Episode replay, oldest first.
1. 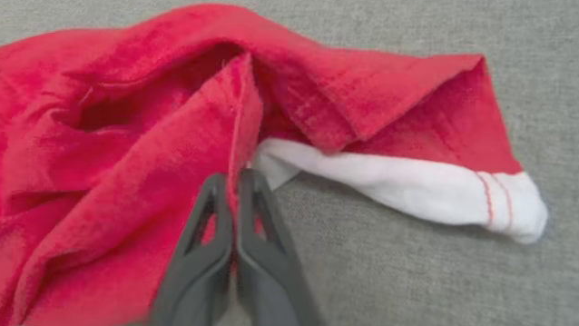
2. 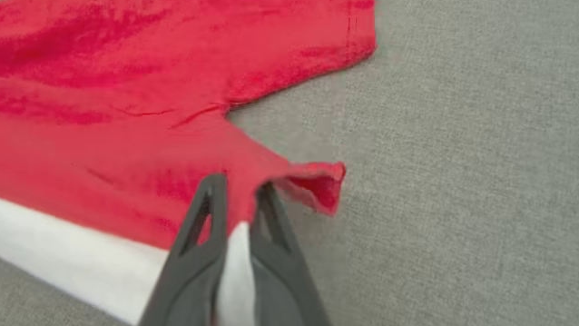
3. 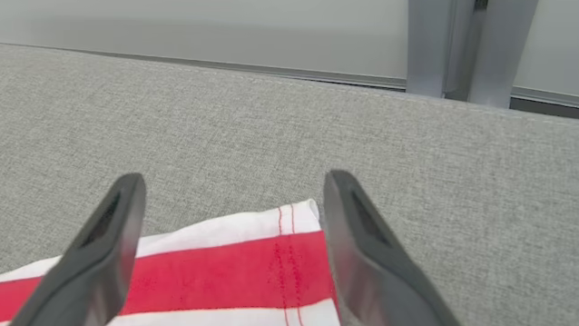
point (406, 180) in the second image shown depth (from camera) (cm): 25.5
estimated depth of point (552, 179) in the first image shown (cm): 14.8
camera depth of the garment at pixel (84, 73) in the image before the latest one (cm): 30.0
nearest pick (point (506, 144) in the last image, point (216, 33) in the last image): point (506, 144) in the last image
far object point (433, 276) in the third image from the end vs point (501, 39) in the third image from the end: point (501, 39) in the third image from the end
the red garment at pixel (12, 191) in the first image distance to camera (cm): 13.5
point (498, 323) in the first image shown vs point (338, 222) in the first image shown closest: point (498, 323) in the first image shown
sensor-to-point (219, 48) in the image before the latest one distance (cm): 30.1
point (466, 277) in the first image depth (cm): 13.8
